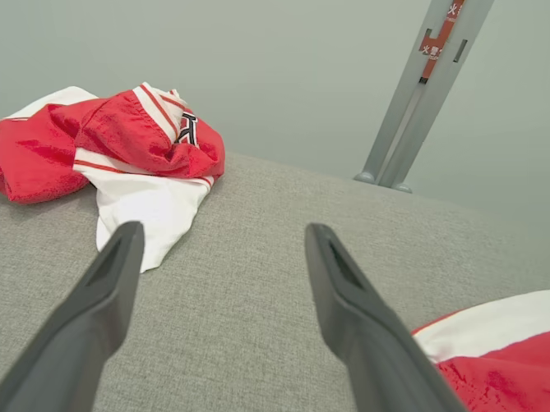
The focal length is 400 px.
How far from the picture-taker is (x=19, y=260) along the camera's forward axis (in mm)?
247

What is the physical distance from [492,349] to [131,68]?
0.687 meters

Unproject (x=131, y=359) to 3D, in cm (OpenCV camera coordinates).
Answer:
(-8.0, 8.6, 21.2)

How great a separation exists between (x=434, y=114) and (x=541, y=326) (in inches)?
20.47

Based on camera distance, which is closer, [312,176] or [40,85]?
[312,176]

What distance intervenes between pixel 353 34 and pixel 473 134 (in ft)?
0.886

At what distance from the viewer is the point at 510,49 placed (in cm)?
66.9

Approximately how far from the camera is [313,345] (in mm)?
250

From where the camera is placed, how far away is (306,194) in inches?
15.97

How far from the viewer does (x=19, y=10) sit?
0.655m

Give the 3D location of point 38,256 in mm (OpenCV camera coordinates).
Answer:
(-163, 35, 255)

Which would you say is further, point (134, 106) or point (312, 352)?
point (134, 106)

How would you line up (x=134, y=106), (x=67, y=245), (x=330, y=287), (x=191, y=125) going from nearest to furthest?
(x=330, y=287)
(x=67, y=245)
(x=134, y=106)
(x=191, y=125)

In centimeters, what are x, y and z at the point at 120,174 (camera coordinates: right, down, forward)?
(-11.7, -2.5, 29.1)

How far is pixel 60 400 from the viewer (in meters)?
0.058

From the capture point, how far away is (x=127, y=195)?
290 millimetres

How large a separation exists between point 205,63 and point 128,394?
0.616m

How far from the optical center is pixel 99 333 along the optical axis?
0.237 ft

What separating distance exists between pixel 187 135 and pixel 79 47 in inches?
19.02

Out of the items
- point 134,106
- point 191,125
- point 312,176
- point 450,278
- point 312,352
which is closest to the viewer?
point 312,352

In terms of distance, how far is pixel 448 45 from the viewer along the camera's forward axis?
675 mm

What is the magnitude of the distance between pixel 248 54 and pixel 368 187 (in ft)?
1.206

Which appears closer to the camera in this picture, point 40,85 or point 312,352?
point 312,352
